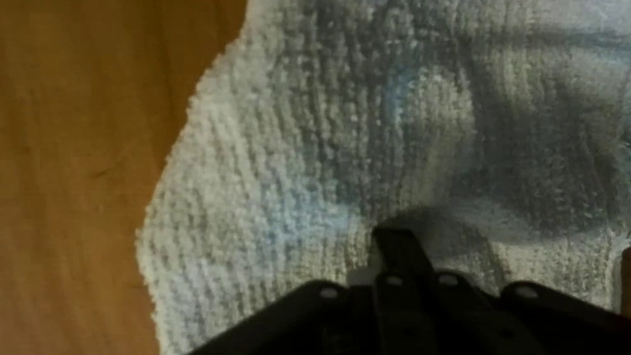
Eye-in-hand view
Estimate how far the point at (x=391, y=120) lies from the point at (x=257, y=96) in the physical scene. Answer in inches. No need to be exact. 2
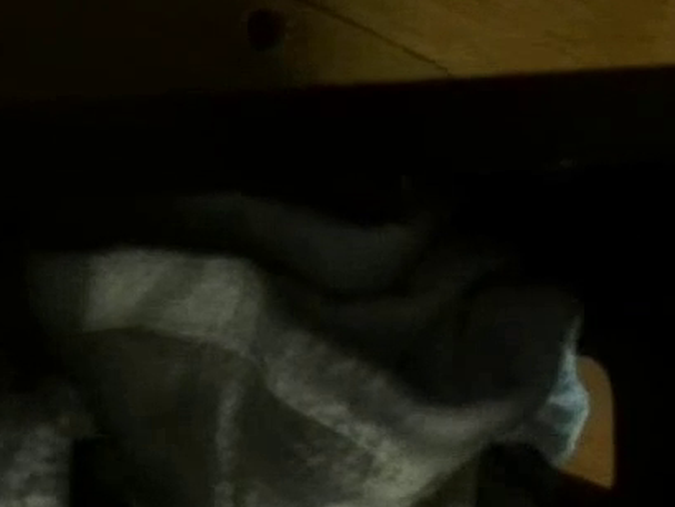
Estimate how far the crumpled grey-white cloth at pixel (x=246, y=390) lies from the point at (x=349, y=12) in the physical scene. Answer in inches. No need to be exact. 5
